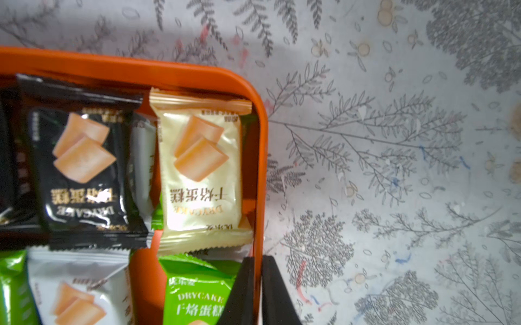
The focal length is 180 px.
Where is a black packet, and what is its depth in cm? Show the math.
Pixel: (78, 120)
Opposite edges: (79, 85), (85, 247)
Span in the image = sqrt((85 - 79)^2 + (247 - 85)^2) = 162 px
Real span ≈ 8.0 cm
Distance = focal length * real span / span in the image = 180 * 8.0 / 162 = 8.9 cm
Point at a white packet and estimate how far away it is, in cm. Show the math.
Pixel: (143, 132)
Opposite edges: (129, 179), (151, 180)
Span in the image = sqrt((151 - 129)^2 + (180 - 179)^2) = 22 px
Real span ≈ 1.3 cm
Distance = focal length * real span / span in the image = 180 * 1.3 / 22 = 10.6 cm
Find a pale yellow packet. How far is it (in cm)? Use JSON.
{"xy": [199, 138], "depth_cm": 9.5}
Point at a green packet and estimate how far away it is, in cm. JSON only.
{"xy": [199, 281], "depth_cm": 10.6}
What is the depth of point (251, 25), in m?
0.122
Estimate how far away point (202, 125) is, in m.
0.095
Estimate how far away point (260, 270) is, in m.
0.083
